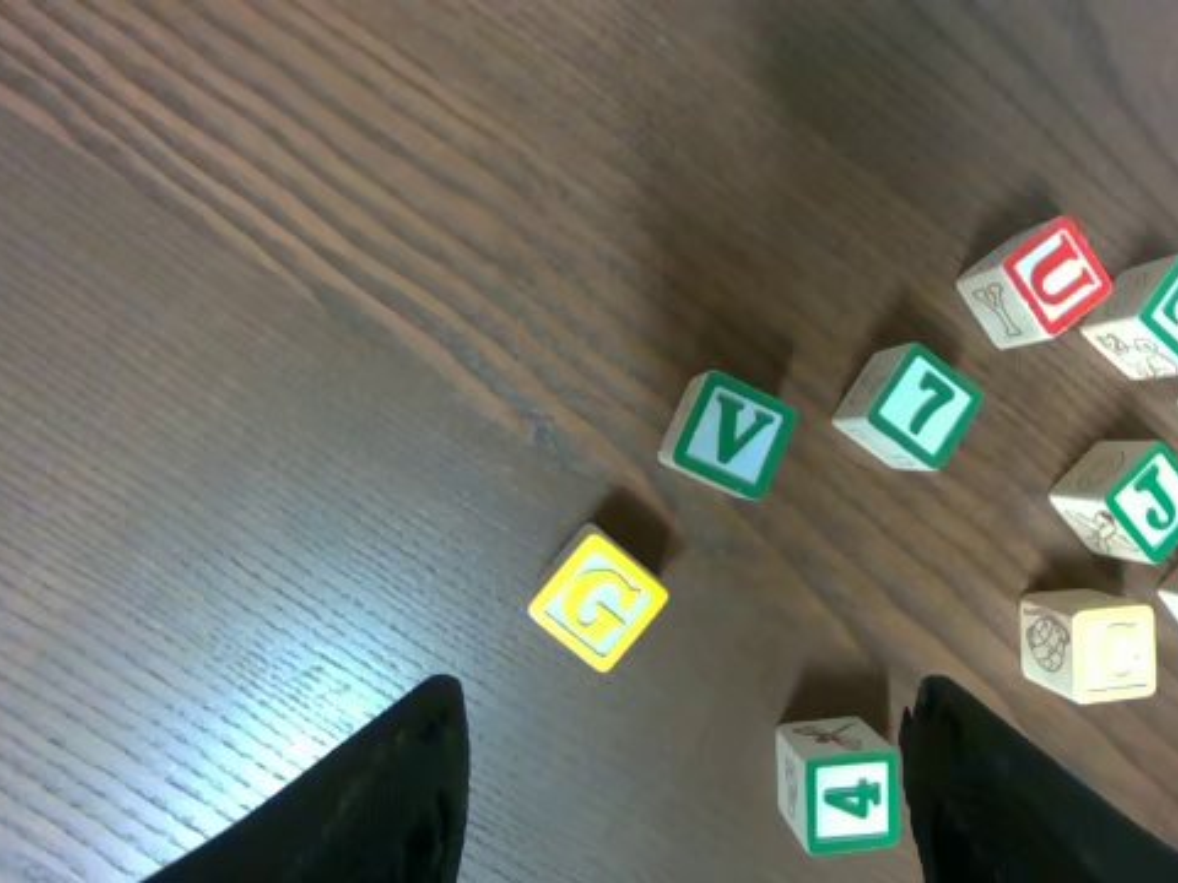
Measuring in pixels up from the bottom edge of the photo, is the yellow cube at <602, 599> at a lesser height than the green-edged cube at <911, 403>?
Yes.
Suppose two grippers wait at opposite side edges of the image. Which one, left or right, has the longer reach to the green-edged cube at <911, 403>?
Left.
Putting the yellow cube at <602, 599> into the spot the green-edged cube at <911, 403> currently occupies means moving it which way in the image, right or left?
Right.
